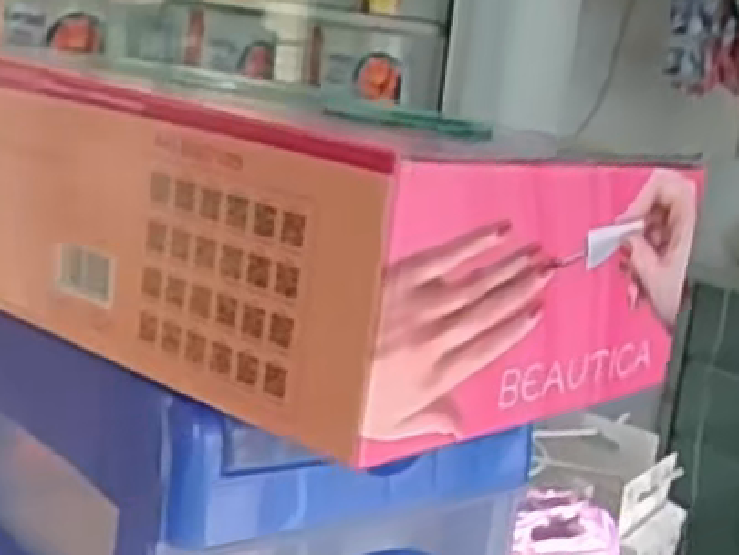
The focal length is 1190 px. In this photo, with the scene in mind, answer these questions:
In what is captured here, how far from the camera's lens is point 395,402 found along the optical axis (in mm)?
255

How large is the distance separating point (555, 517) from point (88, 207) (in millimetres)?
250

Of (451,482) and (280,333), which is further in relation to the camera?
(451,482)

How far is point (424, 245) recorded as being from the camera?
25.0cm

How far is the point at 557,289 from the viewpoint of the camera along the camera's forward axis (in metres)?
0.29

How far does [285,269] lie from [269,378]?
0.03 metres

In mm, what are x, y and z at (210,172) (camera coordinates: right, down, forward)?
(-36, -24, 273)

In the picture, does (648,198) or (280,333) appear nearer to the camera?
(280,333)

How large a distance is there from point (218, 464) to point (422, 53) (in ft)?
6.28

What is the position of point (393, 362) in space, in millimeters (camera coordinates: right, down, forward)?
(5, 18, 252)

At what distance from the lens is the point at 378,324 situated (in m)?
0.25

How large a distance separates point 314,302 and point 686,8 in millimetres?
2329

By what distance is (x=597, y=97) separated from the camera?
263.9 cm

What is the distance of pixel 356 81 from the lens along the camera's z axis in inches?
84.65

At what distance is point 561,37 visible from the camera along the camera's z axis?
234.9 cm

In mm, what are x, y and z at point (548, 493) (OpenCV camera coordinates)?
(76, 92, 499)

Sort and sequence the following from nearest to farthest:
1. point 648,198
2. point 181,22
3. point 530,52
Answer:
point 648,198
point 181,22
point 530,52

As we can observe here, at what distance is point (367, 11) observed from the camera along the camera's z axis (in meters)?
2.12

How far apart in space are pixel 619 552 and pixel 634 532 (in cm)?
2.8

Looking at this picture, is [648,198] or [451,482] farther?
[451,482]

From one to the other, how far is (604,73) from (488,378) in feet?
7.96

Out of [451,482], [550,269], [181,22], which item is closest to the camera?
[550,269]

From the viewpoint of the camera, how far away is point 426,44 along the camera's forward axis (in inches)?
84.75
